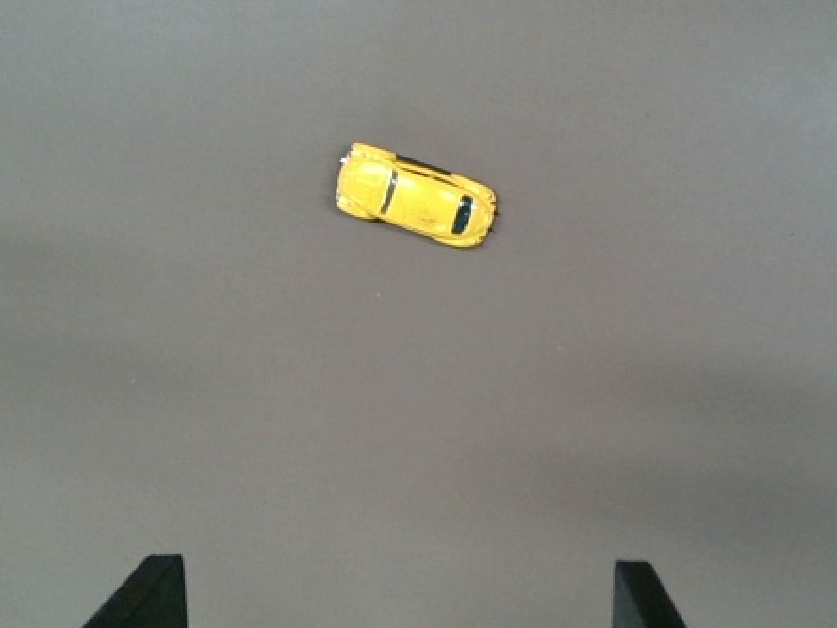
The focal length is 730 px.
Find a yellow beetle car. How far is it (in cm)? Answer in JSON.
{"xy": [404, 193], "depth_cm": 47.3}
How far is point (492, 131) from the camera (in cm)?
49.3
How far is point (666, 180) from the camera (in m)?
0.494
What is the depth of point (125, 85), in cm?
49.6
